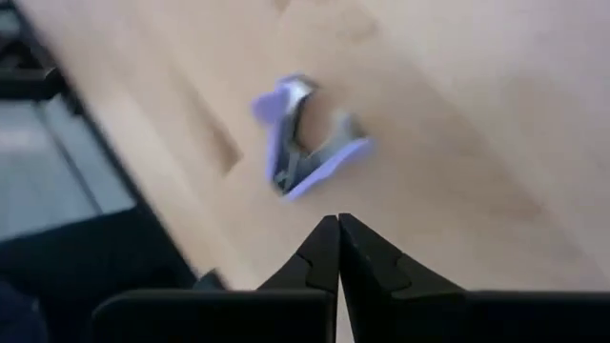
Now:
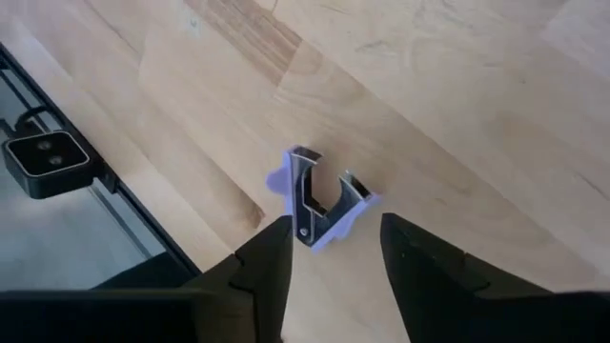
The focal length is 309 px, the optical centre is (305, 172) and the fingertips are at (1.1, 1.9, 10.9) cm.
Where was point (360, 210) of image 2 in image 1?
[346, 154]
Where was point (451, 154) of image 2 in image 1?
[456, 108]
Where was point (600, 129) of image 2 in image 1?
out of view
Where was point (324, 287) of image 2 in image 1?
[288, 240]
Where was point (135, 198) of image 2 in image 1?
[98, 126]
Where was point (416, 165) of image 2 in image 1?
[417, 115]
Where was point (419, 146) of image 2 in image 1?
[424, 95]
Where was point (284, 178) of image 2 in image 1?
[273, 107]
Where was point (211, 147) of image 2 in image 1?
[195, 74]
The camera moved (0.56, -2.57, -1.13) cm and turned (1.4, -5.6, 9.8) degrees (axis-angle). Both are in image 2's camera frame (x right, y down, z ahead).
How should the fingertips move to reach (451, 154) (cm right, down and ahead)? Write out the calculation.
Match in image 1: (456, 108)
Lens distortion: small
Without the rotation = (456, 108) rotated by (-1.4, 5.6, -9.8) degrees = (481, 84)
Parallax in y = 84 - 154 = -70 px
Pixels from centre = 84 - 172 = -88 px
Depth = (focal length * move down - pixels from centre * move ahead) / parallax = (309 * (-2.57) - (-88) * (-1.13)) / (-70) = (-794.13 - 99.44) / (-70) = -893.57 / (-70) = 12.8 cm
Right of the camera = (x - centre x) * depth / focal length = (451 - 305) * 12.8 / 309 = 6.0 cm
Down from the camera = (y - centre y) * depth / focal length = (154 - 172) * 12.8 / 309 = -0.7 cm
From the fingertips = (right, down, depth) - fingertips = (6.0, -0.7, 12.8) - (1.1, 1.9, 10.9) = (4.9, -2.6, 1.9) cm
Between the fingers? no
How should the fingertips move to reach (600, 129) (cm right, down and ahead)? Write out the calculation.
Match in image 1: out of view, so can't triangulate
Estimated depth ~ 10.0 cm
Right of the camera ~ 9.7 cm
Down from the camera ~ -1.4 cm
From the fingertips = (right, down, depth) - fingertips = (9.7, -1.4, 10.0) - (1.1, 1.9, 10.9) = (8.6, -3.3, -0.9) cm
Between the fingers? no
